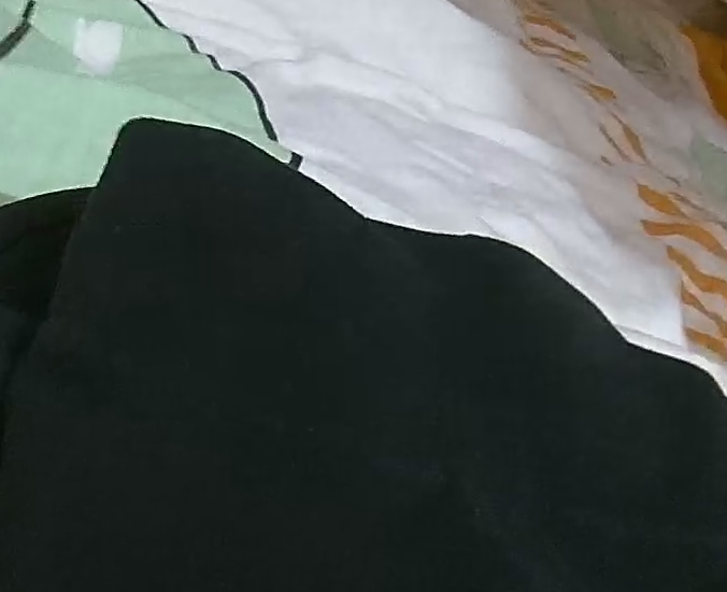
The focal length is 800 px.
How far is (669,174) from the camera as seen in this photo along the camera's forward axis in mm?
598

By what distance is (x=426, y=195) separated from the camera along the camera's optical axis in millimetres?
314

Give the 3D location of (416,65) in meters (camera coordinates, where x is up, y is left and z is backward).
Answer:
(0.123, -0.031, -0.416)

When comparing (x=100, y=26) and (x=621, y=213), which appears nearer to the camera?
(x=100, y=26)

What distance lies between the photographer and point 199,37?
0.32 m

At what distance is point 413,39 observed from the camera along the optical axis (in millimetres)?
436

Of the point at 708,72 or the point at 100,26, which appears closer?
the point at 100,26

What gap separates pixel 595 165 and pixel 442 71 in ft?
0.38

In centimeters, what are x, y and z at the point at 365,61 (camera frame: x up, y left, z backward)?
(11.6, -0.4, -38.6)

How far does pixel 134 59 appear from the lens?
0.28 meters

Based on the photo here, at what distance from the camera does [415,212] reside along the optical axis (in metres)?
0.30

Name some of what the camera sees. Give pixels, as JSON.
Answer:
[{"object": "black garment", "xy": [287, 399]}]

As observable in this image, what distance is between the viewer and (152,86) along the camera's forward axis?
10.24 inches

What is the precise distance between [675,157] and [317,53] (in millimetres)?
424

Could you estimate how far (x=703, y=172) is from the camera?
27.72 inches

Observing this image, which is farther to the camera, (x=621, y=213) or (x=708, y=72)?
(x=708, y=72)

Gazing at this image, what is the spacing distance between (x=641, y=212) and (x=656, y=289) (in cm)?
8.5

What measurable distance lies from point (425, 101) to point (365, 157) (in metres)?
0.10
